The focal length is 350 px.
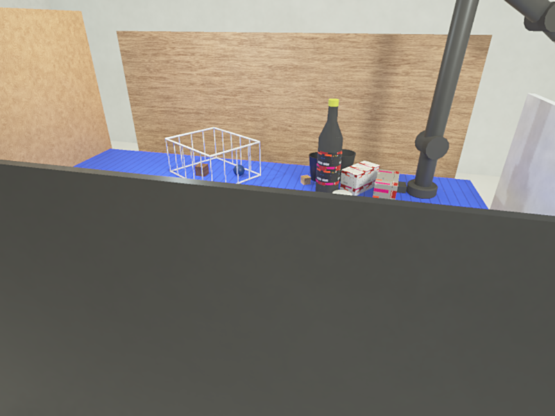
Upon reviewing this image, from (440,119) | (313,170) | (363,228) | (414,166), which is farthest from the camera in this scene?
(414,166)

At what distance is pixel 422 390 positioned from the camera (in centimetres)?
67.0

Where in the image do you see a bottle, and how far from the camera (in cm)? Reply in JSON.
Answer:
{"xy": [329, 152], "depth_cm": 106.3}

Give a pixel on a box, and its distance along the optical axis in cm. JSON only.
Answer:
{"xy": [359, 177], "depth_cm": 111.5}

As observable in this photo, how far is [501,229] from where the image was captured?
1.612 ft

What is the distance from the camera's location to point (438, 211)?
500 millimetres

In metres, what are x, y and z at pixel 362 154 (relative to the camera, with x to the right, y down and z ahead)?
(0.376, -0.238, 1.542)

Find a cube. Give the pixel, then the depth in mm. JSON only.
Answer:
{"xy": [205, 170], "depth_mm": 1271}

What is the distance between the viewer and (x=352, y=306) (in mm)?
615

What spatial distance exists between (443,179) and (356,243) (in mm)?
875

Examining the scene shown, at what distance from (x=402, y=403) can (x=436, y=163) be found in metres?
0.705

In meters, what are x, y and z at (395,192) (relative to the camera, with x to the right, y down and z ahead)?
(0.352, -0.046, 1.038)

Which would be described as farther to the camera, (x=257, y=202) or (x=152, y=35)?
(x=152, y=35)

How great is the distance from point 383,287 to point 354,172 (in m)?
0.599

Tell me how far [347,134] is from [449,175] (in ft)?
1.537

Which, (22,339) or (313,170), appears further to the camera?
(313,170)

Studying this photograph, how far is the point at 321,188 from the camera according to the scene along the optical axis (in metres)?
1.128

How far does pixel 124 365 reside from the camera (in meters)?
0.866

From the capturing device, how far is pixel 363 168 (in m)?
1.156

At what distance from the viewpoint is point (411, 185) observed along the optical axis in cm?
113.5
